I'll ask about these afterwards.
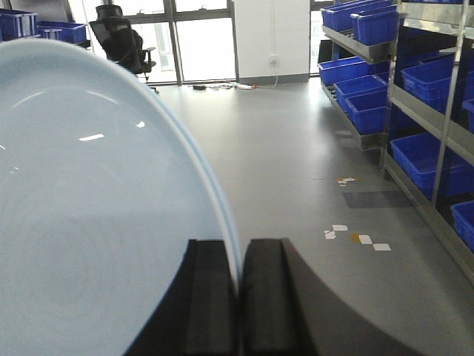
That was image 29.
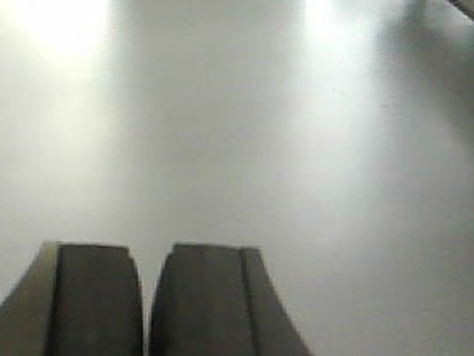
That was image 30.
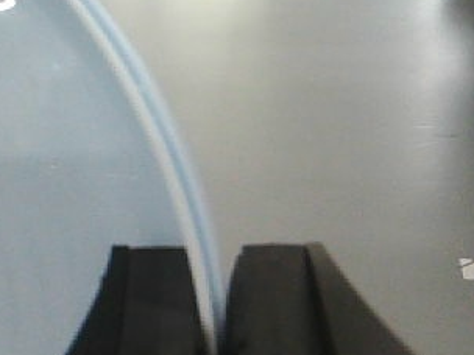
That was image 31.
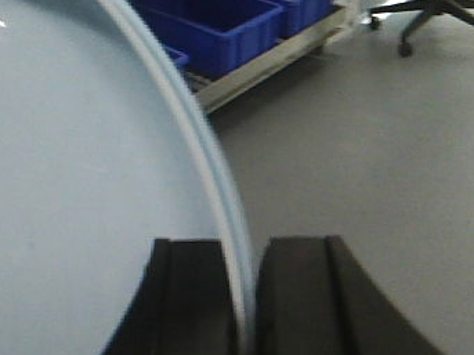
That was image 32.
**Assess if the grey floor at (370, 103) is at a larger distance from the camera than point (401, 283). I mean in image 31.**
yes

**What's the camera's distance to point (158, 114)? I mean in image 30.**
87.8 inches

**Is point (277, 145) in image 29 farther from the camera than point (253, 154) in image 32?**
yes

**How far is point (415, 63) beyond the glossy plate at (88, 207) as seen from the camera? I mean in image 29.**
78.7 inches

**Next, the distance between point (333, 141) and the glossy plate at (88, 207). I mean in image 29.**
112.2 inches

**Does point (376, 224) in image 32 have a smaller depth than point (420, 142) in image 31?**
yes

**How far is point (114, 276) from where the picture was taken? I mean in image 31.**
4.2 inches

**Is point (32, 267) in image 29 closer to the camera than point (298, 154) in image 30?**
yes

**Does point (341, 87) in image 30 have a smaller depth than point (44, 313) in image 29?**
no

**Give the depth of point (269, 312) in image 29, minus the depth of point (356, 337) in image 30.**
-57.5 inches

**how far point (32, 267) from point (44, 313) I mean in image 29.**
0.8 inches

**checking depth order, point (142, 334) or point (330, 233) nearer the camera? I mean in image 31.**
point (142, 334)

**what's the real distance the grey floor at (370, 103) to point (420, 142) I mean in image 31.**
10.5 inches

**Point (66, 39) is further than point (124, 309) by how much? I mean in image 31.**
1.3 inches

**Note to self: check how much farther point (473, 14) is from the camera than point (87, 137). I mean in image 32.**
120.3 inches

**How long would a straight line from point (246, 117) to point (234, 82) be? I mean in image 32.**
5.7 inches

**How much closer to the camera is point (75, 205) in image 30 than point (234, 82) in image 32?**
22.3 inches

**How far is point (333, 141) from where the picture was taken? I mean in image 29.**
113.3 inches

